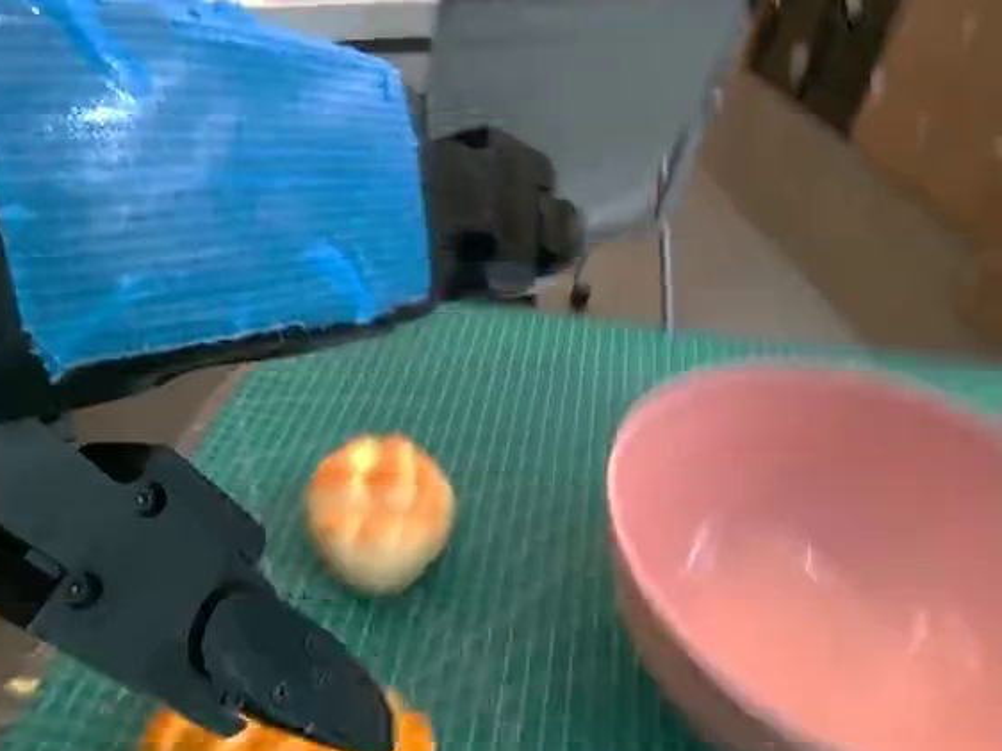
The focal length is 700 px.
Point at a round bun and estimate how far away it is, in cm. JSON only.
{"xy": [378, 512], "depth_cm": 33.0}
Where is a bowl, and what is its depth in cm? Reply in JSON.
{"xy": [806, 571], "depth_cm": 33.6}
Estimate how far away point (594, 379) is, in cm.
46.6
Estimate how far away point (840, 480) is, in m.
0.333
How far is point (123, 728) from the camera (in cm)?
29.2
